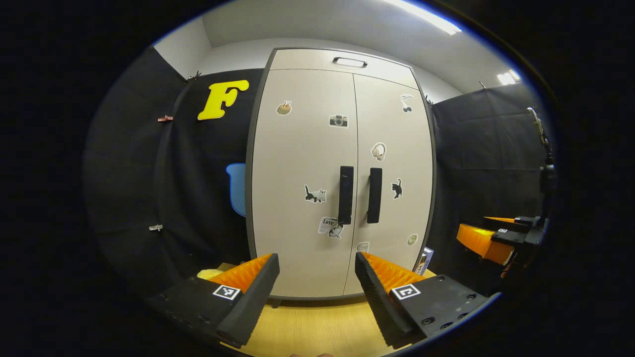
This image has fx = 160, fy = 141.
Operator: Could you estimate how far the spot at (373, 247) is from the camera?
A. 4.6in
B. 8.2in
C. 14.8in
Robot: C.
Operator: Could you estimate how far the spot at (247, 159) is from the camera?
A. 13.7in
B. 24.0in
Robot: A.
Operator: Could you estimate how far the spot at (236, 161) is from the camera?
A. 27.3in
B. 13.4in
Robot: A.
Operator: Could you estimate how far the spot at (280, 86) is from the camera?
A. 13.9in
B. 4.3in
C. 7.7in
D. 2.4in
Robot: A.
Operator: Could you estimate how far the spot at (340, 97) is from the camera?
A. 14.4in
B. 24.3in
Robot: A.
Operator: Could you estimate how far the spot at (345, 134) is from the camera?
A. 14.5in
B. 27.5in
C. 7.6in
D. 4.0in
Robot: A.
